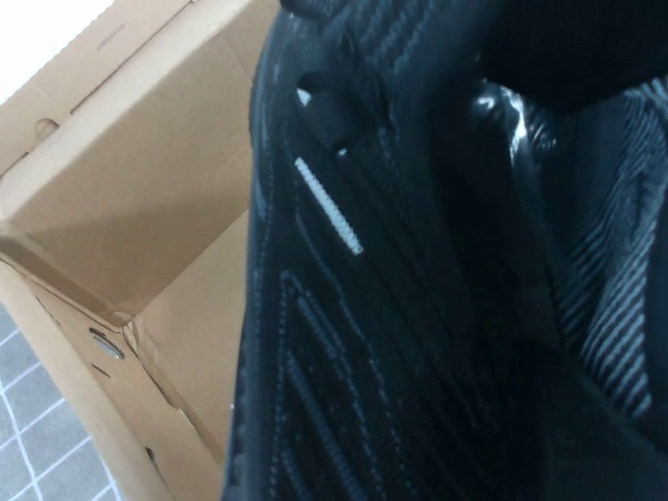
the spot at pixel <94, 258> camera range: 0.39 m
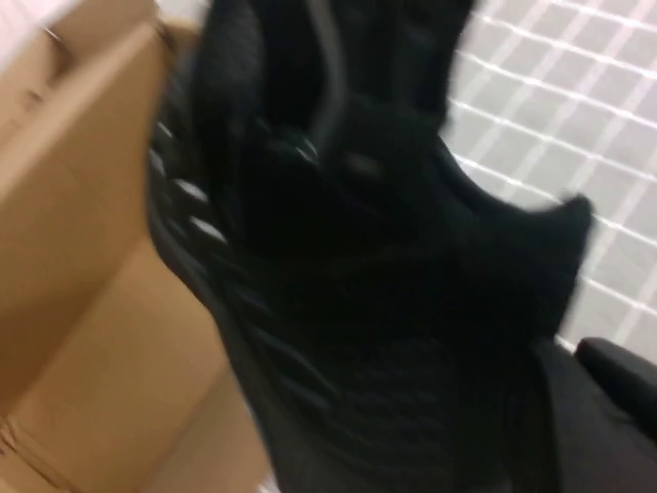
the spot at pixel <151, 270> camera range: 0.51 m
